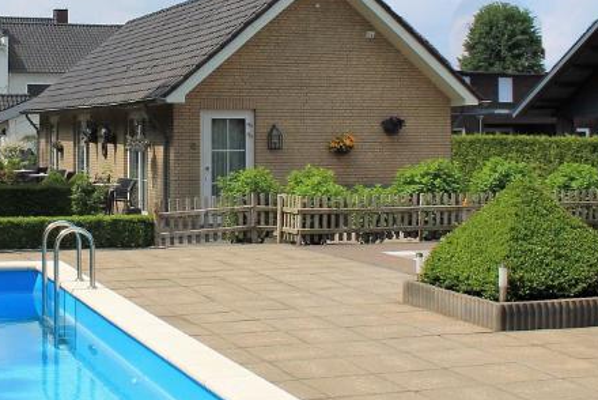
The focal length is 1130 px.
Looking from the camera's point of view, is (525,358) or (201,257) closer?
(525,358)

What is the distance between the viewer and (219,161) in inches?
947

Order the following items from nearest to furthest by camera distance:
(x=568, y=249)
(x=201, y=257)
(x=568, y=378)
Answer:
(x=568, y=378)
(x=568, y=249)
(x=201, y=257)

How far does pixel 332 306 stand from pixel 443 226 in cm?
930

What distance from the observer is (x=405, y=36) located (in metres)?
25.4

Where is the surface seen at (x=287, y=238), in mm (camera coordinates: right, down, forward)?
(-229, 719, 21460)

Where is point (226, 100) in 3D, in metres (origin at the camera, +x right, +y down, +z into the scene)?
(-1.54, -2.12, 23.93)

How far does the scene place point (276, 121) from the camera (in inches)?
963

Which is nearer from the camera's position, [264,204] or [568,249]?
[568,249]

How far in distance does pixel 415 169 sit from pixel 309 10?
431 centimetres

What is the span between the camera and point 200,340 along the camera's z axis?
11071mm

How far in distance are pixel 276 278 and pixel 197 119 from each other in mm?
8335

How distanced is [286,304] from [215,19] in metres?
13.5

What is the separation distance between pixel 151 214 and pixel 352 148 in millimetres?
5999

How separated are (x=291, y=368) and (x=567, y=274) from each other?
3780mm

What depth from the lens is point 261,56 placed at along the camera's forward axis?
954 inches

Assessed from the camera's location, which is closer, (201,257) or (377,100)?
(201,257)

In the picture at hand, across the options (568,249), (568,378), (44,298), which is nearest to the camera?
(568,378)

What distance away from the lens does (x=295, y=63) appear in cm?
2465

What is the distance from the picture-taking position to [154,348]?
415 inches

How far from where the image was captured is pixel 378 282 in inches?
617

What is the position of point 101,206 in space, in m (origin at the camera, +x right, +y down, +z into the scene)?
(-4.02, 0.14, 22.85)

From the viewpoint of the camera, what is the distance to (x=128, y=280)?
15.6m
